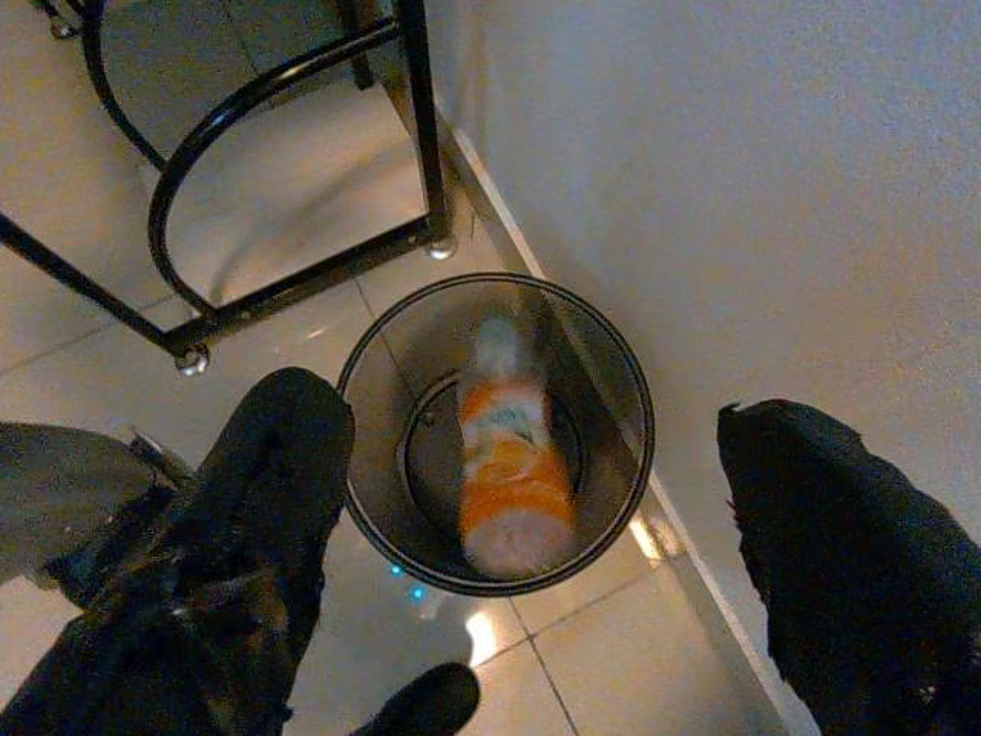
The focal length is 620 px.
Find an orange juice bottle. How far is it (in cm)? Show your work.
Position in the image: (515, 505)
Opposite edges: (465, 449), (556, 447)
Span in the image = √((556 − 465)² + (449 − 447)²) = 91 px
Actual span ≈ 7.9 cm
Depth = focal length × actual span / span in the image = 620 × 7.9 / 91 = 53.8 cm
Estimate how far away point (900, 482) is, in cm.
7.2
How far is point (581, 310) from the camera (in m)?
0.547
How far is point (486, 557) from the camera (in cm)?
50.3
